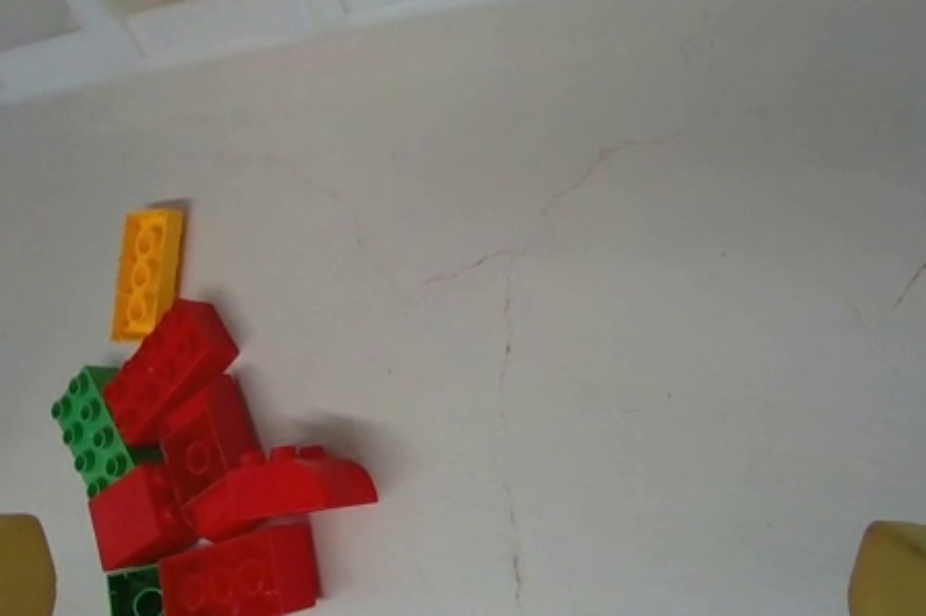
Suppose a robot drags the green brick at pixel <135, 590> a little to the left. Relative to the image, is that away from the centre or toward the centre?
away from the centre

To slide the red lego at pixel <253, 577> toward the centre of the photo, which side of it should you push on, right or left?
left

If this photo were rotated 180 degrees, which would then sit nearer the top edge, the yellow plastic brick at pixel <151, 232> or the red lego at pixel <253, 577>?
the red lego

